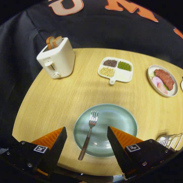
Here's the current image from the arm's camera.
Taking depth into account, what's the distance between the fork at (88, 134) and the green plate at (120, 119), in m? 0.122 metres.
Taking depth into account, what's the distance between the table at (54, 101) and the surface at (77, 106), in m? 0.114 metres.
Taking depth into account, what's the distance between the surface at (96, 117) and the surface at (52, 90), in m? 0.260 metres.
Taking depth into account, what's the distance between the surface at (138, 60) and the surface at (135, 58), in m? 0.031 metres.
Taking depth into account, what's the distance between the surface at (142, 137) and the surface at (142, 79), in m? 0.296 metres.
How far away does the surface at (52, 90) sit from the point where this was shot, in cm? 38.0 centimetres.
